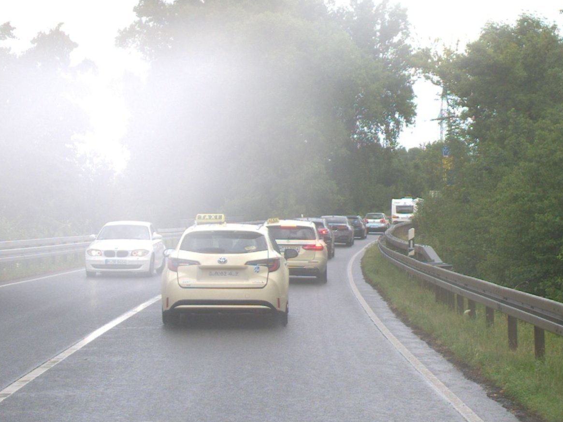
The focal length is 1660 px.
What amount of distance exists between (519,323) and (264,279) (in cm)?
341

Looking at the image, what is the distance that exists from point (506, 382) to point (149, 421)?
4069 millimetres

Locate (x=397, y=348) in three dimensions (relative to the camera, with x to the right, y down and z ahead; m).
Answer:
(1.36, 1.61, 19.39)

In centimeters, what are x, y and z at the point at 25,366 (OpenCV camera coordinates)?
(-261, 158, 1690)

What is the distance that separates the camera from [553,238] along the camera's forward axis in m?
25.3

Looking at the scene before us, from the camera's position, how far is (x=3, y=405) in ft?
43.8

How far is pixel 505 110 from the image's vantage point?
54.2 m

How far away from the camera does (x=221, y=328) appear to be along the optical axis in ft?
74.4

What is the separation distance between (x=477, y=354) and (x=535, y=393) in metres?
3.64

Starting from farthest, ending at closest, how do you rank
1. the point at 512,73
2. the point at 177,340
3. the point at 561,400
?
the point at 512,73 > the point at 177,340 > the point at 561,400

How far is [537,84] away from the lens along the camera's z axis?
5024 centimetres

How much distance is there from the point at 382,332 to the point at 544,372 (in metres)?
6.40

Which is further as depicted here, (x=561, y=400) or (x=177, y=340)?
(x=177, y=340)

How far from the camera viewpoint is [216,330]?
73.3 feet

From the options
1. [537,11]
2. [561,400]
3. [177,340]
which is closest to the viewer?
[561,400]

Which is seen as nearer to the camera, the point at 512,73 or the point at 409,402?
the point at 409,402

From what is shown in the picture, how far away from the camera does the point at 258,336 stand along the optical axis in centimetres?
2144

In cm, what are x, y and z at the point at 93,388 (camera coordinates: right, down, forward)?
(-167, 157, 1464)

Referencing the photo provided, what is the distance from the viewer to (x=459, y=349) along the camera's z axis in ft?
62.0

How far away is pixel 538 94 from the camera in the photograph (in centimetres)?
4949

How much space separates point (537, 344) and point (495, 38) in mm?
39751

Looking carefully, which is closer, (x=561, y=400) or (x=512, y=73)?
(x=561, y=400)

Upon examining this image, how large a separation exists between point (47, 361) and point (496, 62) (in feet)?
103
